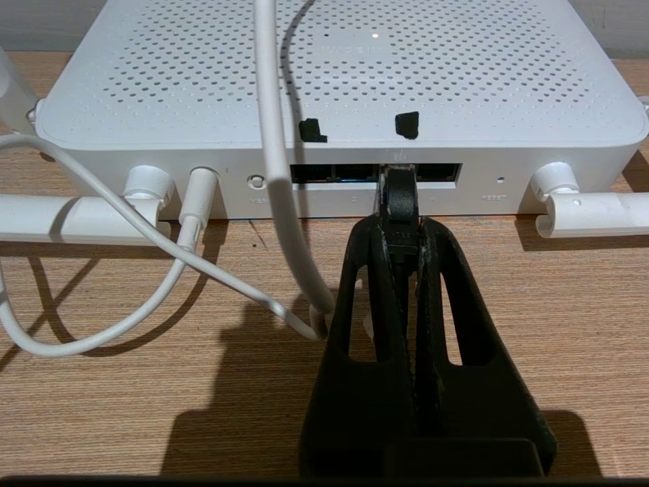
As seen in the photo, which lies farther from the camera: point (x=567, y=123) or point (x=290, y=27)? Point (x=290, y=27) lies farther out.
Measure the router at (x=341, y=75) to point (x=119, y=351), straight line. Around 0.113m, point to point.
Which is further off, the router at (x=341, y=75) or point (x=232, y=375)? That's the router at (x=341, y=75).
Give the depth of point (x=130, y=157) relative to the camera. I'd estimate 0.138m.
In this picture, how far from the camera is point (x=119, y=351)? Looks like 0.133m.
